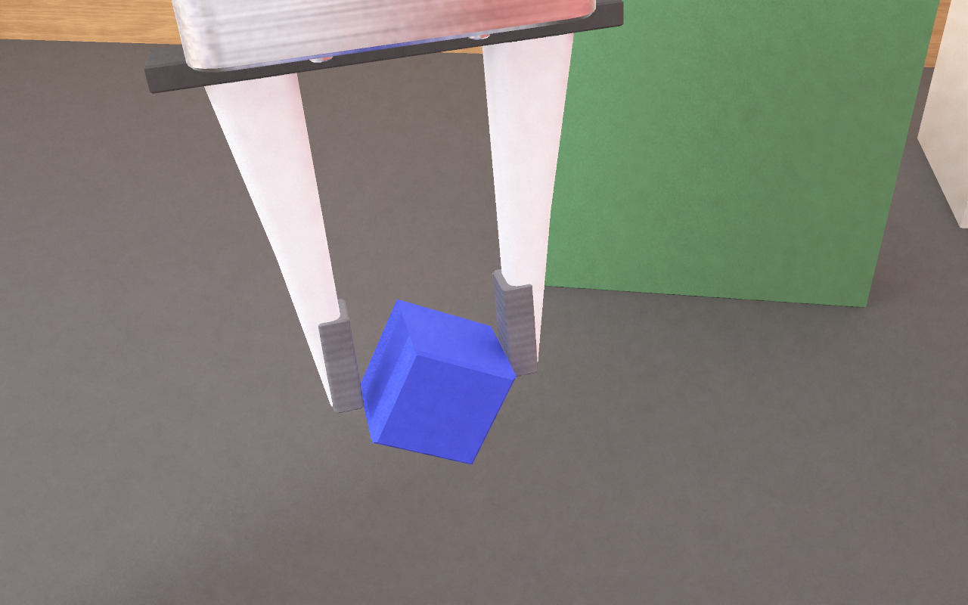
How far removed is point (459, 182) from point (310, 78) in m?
0.863

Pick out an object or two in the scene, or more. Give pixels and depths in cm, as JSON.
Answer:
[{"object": "cube", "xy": [435, 383], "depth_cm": 24.7}]

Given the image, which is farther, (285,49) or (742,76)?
(742,76)

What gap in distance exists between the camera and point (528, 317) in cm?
25.5

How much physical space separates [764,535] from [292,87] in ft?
4.346

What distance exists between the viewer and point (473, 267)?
6.629ft

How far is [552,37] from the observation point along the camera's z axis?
22.0cm

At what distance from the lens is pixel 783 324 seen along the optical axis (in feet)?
5.973

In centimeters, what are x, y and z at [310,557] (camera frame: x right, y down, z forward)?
(-25.2, 37.0, 138.5)

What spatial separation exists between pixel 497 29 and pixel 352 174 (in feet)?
7.333

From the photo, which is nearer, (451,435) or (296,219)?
(296,219)

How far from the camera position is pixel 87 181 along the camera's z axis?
240.3cm

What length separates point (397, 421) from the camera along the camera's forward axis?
0.250 meters

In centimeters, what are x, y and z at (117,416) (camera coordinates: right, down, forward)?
(-63.5, 19.7, 165.6)

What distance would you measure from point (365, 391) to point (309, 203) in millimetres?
66

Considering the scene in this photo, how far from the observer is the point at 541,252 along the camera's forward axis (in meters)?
0.247

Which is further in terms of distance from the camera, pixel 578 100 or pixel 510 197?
pixel 578 100

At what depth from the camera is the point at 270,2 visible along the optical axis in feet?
0.615
